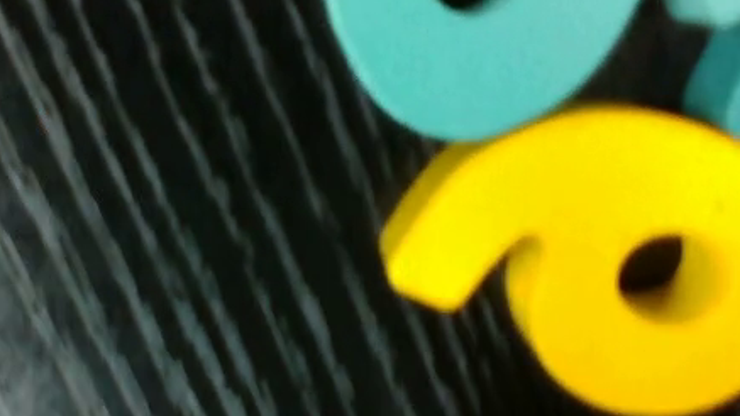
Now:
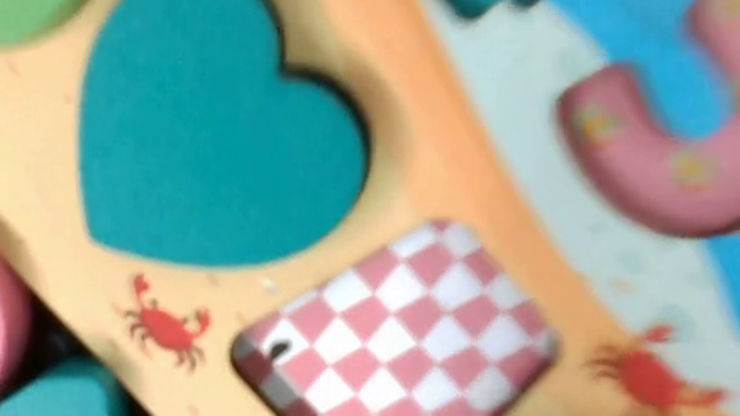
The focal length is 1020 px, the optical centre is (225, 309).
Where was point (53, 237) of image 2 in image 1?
out of view
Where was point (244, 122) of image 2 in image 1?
out of view
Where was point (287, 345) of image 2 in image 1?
out of view
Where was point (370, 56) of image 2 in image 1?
out of view
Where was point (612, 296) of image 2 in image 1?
out of view
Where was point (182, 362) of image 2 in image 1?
out of view
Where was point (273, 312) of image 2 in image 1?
out of view
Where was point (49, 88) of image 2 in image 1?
out of view
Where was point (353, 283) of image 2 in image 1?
out of view
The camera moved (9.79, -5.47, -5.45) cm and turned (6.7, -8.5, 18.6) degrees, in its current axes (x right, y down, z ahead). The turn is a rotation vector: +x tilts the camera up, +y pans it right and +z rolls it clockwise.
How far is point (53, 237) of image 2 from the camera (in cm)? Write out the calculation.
In image 1: out of view, so can't triangulate
Estimated depth ~ 13.5 cm
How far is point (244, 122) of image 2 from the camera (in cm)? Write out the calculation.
In image 1: out of view, so can't triangulate
Estimated depth ~ 12.1 cm
